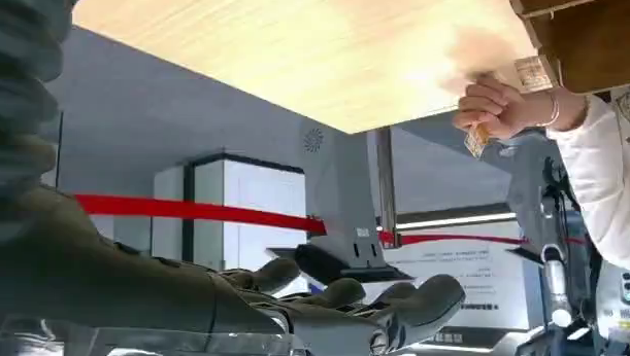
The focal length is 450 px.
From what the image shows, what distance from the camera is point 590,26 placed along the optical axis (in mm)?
237

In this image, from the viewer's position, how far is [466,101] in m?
0.570

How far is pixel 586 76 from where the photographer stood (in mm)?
233

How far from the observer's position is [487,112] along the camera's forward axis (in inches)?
21.99

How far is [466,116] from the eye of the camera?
0.572 m

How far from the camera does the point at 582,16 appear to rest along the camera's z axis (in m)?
0.241

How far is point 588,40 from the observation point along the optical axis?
236 millimetres

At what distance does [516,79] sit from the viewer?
1.911 ft
